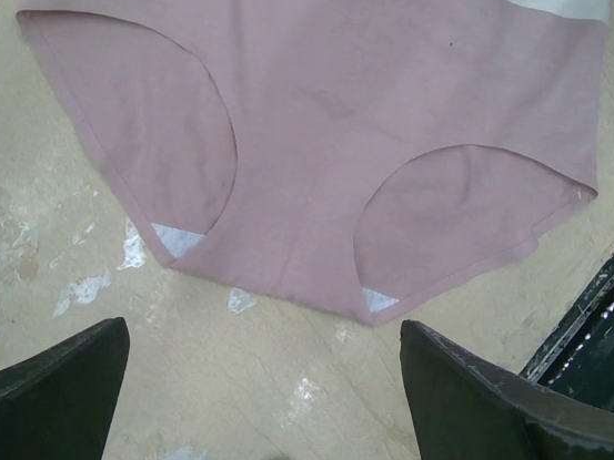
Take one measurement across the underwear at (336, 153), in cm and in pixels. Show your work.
Physical size ≈ 31.1 cm
Edges: (89, 153), (595, 153)
Apparent size = 595 - 89 = 506 px
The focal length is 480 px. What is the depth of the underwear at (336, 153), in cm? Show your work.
Depth = focal length · physical size / apparent size = 480 · 31.1 / 506 = 29.5 cm
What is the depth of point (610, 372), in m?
0.32
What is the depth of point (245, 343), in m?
0.30
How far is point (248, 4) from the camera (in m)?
0.27
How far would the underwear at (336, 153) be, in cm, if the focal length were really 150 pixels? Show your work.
Depth = focal length · physical size / apparent size = 150 · 31.1 / 506 = 9.2 cm
